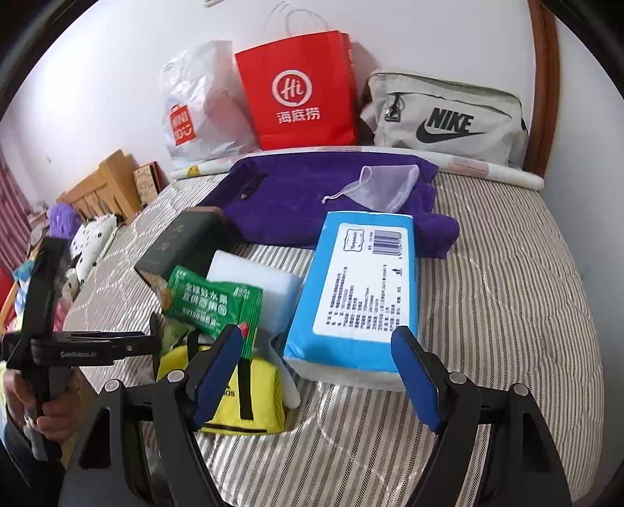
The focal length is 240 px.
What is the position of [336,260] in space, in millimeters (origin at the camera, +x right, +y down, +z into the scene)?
(16, -4, 196)

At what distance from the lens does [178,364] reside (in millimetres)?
167

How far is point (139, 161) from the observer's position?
744mm

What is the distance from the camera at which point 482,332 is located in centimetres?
18.8

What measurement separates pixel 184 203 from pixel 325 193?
31.5 cm

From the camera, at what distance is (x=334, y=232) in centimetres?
22.1

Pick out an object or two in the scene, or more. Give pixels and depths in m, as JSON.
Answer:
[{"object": "blue tissue pack", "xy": [350, 289], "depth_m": 0.175}, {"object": "bed", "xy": [506, 273], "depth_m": 0.225}, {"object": "purple towel", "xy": [304, 195], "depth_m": 0.372}]

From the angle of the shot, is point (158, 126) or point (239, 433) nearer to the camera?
point (239, 433)

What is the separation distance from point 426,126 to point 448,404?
0.452m

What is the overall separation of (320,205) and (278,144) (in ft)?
0.903

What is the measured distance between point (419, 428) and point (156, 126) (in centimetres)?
102.5

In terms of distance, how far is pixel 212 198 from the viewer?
14.50 inches

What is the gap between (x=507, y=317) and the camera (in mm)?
192

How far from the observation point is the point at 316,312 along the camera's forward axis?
0.167 metres

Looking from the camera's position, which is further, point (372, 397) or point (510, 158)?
point (510, 158)

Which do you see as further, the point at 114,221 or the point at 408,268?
the point at 114,221

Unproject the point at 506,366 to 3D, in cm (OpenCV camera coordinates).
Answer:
(17.8, 9.5, 15.9)

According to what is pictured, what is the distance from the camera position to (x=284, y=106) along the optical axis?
431 millimetres
